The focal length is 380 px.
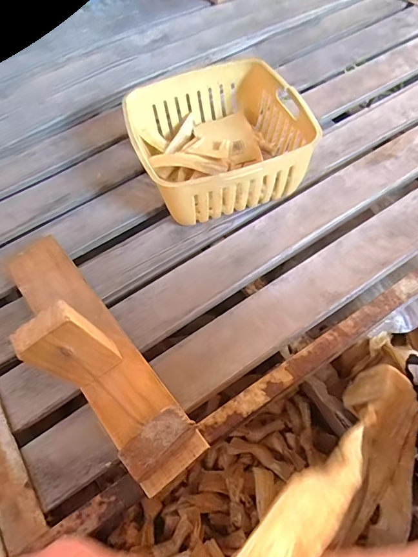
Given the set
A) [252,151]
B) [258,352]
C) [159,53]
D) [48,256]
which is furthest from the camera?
[159,53]

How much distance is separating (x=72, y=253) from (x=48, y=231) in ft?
0.173

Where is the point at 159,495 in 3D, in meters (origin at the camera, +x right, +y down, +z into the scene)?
(-0.057, 0.246, 0.433)

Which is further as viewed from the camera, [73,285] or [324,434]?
[324,434]

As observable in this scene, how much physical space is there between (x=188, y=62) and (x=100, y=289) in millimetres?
401

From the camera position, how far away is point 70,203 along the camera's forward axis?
0.474 meters

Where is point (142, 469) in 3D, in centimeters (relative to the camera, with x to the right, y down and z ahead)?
(-5.1, 14.5, 28.9)

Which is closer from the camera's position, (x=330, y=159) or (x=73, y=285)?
(x=73, y=285)

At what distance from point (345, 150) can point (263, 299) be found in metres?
0.238

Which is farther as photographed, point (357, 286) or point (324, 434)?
point (324, 434)

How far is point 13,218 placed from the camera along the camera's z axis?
0.468 metres

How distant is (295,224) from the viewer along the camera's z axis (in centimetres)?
42.5

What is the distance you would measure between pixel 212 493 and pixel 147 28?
716 millimetres

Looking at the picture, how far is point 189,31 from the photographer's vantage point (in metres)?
0.633

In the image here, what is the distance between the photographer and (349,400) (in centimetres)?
39.2

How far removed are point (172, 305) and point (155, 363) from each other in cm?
6.2

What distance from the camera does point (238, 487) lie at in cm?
41.3

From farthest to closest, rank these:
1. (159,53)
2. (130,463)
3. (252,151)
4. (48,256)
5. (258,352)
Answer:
(159,53) → (252,151) → (48,256) → (258,352) → (130,463)

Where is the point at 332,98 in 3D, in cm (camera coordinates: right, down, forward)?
(17.5, -25.5, 54.0)

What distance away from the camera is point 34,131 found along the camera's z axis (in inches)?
21.16

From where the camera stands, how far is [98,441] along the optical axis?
333mm

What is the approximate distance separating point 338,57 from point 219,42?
7.48 inches

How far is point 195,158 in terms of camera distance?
440mm
